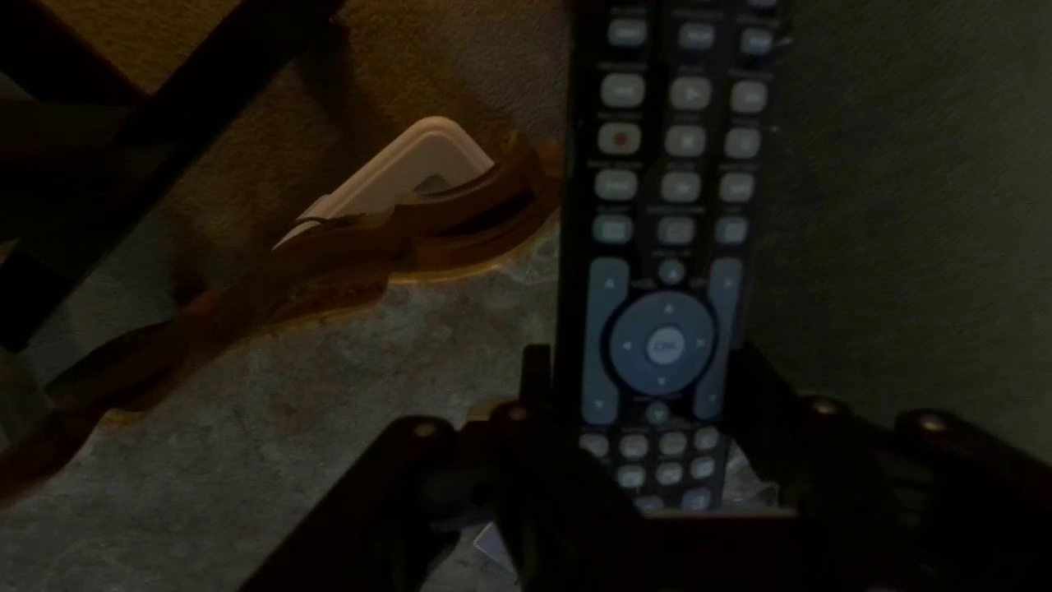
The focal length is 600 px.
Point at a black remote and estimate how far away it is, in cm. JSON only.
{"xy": [674, 68], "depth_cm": 12.5}
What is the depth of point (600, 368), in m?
0.14
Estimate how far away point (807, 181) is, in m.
0.27
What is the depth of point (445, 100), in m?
0.87
